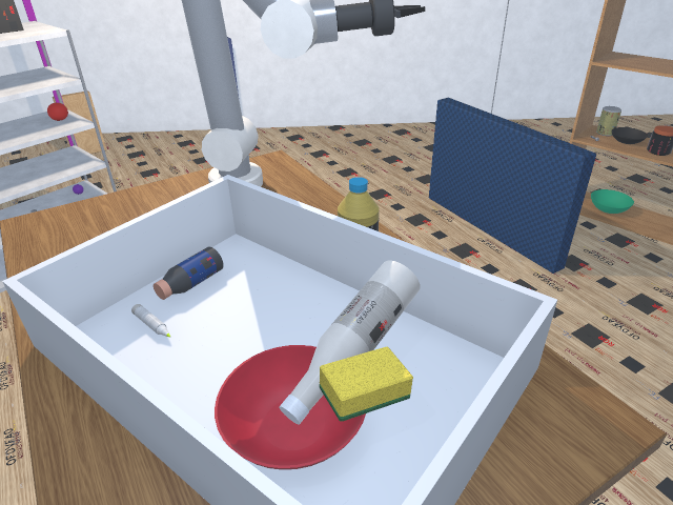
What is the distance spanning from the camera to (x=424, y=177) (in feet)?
8.75

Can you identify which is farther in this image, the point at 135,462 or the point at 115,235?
the point at 115,235

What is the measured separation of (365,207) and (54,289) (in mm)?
474

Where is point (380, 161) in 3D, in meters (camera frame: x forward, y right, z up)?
(2.839, 0.241, 0.503)

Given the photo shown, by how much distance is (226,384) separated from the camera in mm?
622

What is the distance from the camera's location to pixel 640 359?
5.218 ft

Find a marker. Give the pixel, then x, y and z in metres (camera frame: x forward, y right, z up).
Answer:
[149, 320], at (0.766, -0.279, -0.101)

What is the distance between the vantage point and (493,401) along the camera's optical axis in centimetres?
52.1

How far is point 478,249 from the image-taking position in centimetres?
210.4

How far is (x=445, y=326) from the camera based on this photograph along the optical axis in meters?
0.76

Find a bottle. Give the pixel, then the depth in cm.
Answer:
(189, 273), 82.7 cm

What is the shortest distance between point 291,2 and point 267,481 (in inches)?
27.81

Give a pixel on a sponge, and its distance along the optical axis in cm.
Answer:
(365,383), 54.6 cm

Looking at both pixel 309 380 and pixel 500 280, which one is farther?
pixel 500 280

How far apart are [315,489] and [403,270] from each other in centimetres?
27.6

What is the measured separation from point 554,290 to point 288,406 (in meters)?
1.56

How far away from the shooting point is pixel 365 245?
0.78 metres

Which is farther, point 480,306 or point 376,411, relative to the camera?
point 480,306

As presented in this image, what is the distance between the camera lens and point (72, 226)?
1.03 metres

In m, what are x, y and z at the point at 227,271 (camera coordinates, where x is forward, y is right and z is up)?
(0.891, -0.189, -0.034)
